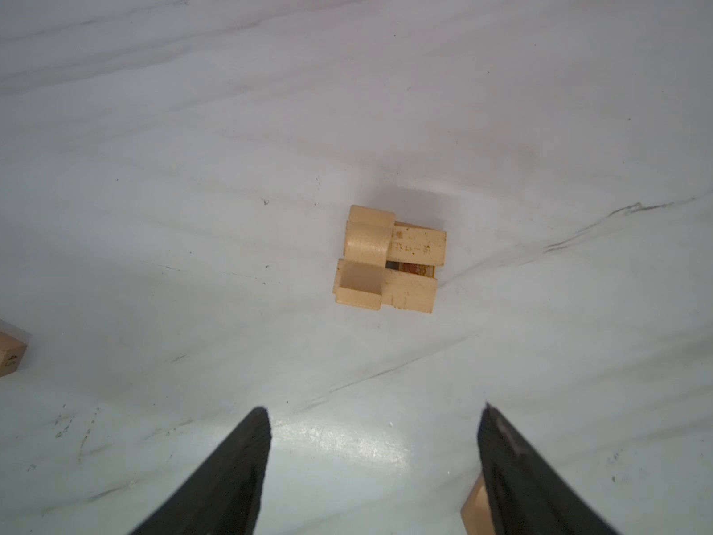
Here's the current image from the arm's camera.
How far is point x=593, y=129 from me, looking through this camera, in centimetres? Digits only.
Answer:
25.1
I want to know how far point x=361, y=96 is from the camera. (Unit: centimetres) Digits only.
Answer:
25.9
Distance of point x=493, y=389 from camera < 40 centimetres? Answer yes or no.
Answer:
Yes.
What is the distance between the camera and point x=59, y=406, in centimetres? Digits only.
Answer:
28.0
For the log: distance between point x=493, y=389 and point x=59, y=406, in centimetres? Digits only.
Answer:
37.9
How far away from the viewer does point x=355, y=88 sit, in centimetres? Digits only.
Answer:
25.9
